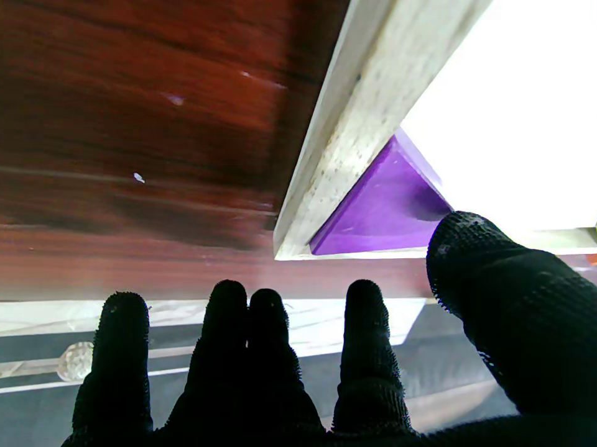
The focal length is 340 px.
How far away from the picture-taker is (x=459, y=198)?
0.11m

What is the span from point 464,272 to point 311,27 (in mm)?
53

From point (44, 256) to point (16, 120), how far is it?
0.13 meters

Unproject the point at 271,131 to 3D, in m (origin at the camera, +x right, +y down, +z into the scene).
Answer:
(-0.006, -0.020, 0.074)

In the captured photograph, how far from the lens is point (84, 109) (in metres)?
0.06

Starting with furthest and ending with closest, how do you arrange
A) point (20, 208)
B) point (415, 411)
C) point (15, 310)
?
point (415, 411) > point (15, 310) > point (20, 208)

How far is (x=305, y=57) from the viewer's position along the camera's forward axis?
55 millimetres

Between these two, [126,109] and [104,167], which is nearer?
[126,109]

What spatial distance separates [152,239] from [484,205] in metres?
0.13

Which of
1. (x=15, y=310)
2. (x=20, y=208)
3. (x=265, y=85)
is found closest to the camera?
(x=265, y=85)

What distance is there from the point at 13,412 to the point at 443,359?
1.989 feet

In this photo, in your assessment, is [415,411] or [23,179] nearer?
[23,179]

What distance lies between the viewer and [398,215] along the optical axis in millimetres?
100

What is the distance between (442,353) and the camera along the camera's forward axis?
607mm

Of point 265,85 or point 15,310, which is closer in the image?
point 265,85

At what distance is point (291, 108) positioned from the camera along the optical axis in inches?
2.64

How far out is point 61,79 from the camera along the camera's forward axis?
2.14 inches

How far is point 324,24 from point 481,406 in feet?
2.44

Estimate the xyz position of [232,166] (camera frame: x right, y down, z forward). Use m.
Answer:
(-0.017, -0.015, 0.089)

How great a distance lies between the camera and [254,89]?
0.06 meters

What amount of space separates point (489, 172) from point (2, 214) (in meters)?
0.15

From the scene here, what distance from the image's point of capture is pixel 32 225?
121mm

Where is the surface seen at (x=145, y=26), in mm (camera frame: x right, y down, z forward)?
(-22, -28, 47)
